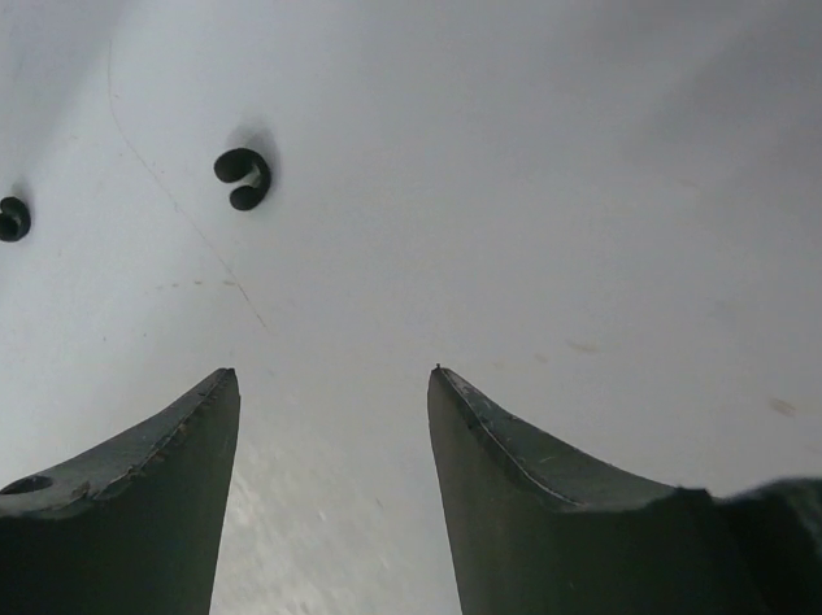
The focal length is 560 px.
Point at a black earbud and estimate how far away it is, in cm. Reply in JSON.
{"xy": [240, 165], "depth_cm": 24.7}
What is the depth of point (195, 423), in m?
0.101
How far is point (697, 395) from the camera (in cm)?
18.3
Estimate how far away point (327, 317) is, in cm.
24.6
